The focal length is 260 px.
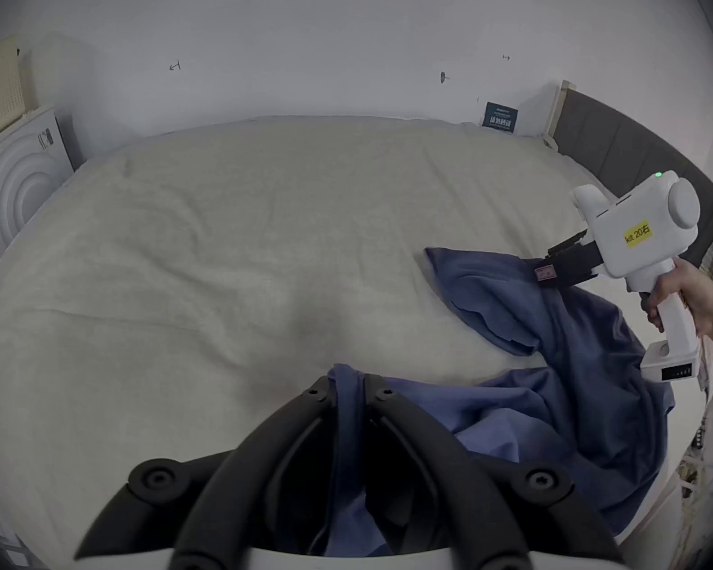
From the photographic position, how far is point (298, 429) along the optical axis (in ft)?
0.233

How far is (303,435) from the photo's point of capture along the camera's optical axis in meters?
0.069

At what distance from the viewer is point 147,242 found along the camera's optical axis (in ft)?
0.898

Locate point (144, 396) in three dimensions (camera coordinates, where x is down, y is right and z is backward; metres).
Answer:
(0.104, -0.186, -0.162)

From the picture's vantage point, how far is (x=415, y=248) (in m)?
0.305

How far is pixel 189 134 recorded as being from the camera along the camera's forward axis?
0.590 metres

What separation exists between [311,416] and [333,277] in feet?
0.640

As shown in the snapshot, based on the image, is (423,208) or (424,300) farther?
(423,208)

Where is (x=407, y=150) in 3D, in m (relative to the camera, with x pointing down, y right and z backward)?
(-0.304, 0.119, -0.522)

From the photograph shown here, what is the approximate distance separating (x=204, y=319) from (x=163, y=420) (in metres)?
0.105

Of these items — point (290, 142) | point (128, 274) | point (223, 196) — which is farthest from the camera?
point (290, 142)

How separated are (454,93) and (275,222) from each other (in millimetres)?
912

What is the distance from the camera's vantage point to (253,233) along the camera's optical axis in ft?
0.976

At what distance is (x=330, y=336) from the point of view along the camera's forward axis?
22.4 cm

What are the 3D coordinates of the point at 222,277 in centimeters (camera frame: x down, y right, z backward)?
(-0.6, -14.4, -25.1)

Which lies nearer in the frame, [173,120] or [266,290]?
[266,290]

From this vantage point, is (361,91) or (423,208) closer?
(423,208)

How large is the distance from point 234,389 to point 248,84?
3.057 feet

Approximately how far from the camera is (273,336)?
218 millimetres

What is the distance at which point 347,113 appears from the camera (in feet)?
2.557

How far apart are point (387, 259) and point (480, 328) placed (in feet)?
0.418

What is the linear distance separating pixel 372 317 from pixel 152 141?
0.905 metres

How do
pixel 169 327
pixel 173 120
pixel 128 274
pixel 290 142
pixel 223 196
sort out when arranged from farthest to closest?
pixel 173 120, pixel 290 142, pixel 223 196, pixel 128 274, pixel 169 327
